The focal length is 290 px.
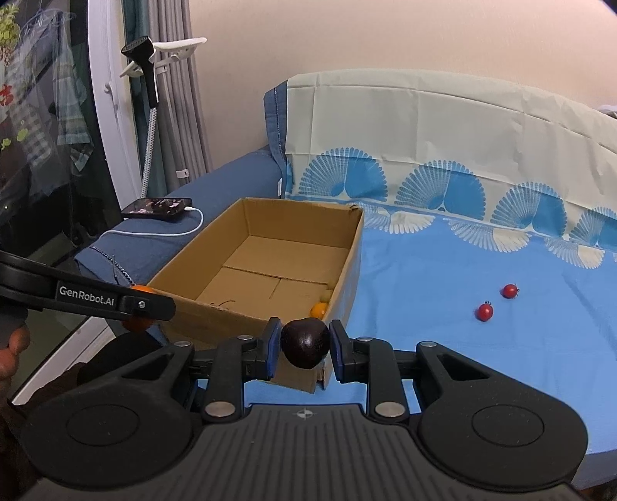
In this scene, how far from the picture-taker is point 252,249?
654 millimetres

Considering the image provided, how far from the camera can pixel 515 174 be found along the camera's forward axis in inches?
25.39

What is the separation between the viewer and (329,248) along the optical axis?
25.22 inches

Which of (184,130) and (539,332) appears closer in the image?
(539,332)

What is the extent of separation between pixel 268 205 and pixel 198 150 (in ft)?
2.37

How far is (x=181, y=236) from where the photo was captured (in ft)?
1.66

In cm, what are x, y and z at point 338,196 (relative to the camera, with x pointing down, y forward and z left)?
(-19.0, 86.7, -9.9)

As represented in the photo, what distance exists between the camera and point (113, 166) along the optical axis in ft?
3.35

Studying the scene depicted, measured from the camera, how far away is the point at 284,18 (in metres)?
0.78

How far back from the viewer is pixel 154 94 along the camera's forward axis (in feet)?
2.46

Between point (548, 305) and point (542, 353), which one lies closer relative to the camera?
point (542, 353)

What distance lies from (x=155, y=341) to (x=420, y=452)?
47.6 centimetres

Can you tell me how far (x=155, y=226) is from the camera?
505mm

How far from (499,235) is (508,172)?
0.19 meters

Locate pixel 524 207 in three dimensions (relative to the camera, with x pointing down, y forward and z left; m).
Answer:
(-0.150, 0.663, -0.644)

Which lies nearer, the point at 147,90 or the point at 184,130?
the point at 147,90

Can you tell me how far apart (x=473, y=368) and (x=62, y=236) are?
2107 millimetres

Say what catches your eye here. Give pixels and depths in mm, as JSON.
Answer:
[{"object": "glossy dark fruit", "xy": [305, 342], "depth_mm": 121}]
